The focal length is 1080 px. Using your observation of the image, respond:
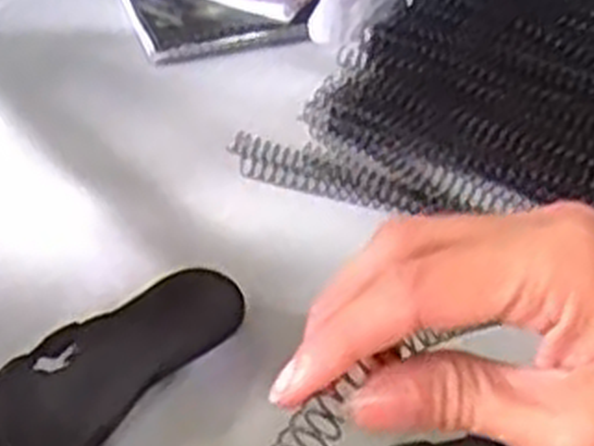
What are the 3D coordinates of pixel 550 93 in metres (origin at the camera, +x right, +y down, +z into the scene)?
(0.134, -0.069, 0.572)

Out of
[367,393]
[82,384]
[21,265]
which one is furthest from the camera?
[21,265]

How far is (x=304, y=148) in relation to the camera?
58.0cm

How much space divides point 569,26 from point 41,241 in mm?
303

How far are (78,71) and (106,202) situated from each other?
0.386ft

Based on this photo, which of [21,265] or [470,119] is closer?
[21,265]

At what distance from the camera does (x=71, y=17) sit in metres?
0.687

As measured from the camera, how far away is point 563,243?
0.820ft

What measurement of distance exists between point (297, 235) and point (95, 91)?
159mm

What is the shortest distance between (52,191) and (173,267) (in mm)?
86

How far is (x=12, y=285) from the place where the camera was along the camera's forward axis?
507 mm

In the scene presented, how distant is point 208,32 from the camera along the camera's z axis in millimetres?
677

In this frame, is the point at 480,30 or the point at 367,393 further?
the point at 480,30

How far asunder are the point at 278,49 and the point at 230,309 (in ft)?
0.723

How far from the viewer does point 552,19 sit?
591mm

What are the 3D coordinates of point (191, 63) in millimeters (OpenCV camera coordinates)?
(-63, -94, 635)

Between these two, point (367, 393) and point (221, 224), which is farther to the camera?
point (221, 224)

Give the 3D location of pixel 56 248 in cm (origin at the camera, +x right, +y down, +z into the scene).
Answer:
(-11.7, 1.3, 52.2)

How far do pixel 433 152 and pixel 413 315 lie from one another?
326 millimetres

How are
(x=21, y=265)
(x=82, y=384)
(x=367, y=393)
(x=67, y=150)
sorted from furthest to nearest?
1. (x=67, y=150)
2. (x=21, y=265)
3. (x=82, y=384)
4. (x=367, y=393)

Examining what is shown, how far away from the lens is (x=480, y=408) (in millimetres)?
263

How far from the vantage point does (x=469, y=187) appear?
22.03 inches

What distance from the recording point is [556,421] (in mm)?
255
